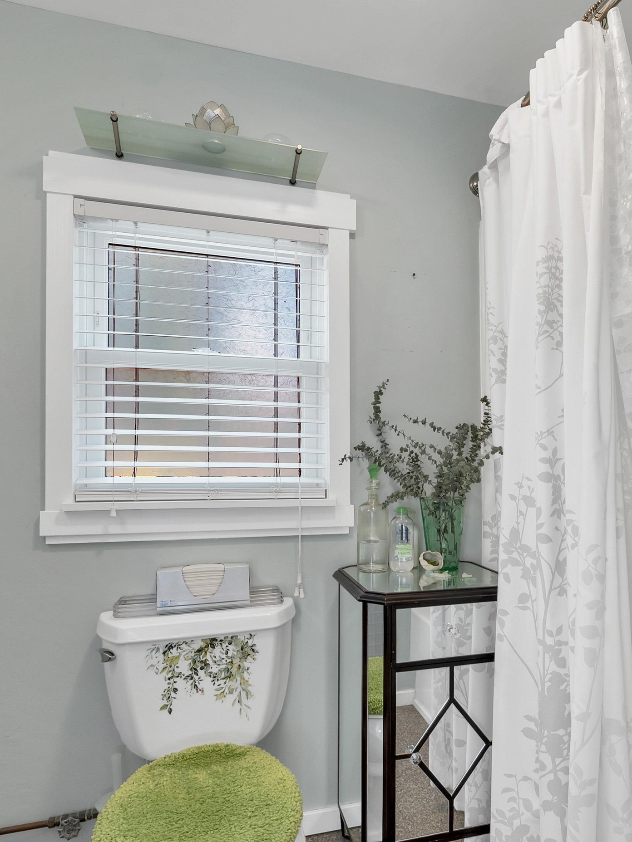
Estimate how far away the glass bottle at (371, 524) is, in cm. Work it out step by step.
Edge pixels: (373, 464), (373, 572)
True size ≈ 31.6 cm
Apparent size = 572 - 464 = 108 px
Focal length ≈ 580 px
Depth = focal length * true size / apparent size = 580 * 31.6 / 108 = 169.7 cm
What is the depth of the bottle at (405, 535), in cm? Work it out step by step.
Edge pixels: (404, 506), (403, 572)
True size ≈ 19.1 cm
Apparent size = sqrt((404 - 403)^2 + (572 - 506)^2) = 66 px
Depth = focal length * true size / apparent size = 580 * 19.1 / 66 = 167.8 cm
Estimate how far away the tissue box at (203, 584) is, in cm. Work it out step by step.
Edge pixels: (157, 589), (249, 582)
True size ≈ 24.4 cm
Apparent size = sqrt((249 - 157)^2 + (589 - 582)^2) = 92 px
Depth = focal length * true size / apparent size = 580 * 24.4 / 92 = 153.8 cm
